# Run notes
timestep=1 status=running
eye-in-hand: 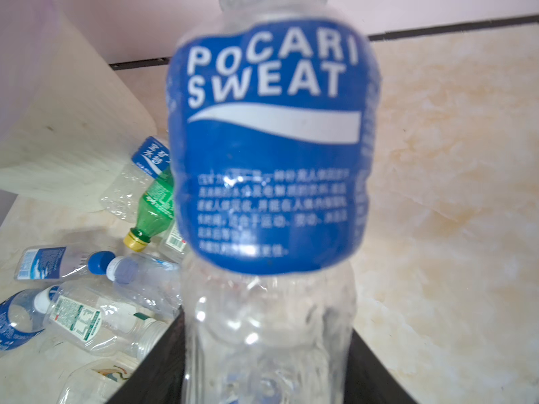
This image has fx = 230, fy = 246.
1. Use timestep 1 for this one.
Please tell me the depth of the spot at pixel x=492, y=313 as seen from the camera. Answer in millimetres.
That's 229 millimetres.
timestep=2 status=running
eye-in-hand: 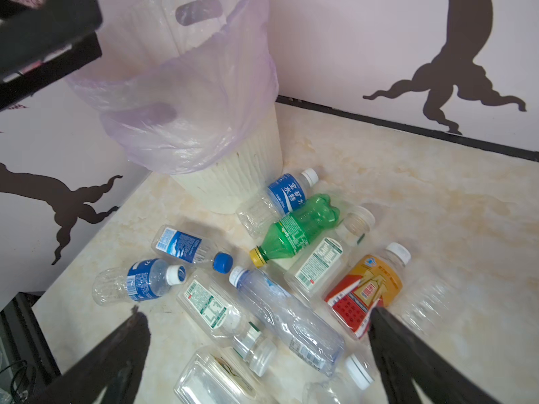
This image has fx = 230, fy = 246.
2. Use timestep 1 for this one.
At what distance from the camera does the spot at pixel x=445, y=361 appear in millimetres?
Approximately 226 millimetres.
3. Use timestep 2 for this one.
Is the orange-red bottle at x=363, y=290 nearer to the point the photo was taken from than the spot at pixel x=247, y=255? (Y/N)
Y
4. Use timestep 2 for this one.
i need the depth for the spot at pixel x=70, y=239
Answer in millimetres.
I'd estimate 553 millimetres.
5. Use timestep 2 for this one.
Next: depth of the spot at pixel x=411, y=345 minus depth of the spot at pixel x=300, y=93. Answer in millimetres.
-520 millimetres, approximately.
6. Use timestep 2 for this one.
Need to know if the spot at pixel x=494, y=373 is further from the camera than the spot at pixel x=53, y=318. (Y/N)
N
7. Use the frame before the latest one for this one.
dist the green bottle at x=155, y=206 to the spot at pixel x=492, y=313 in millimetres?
Roughly 379 millimetres.
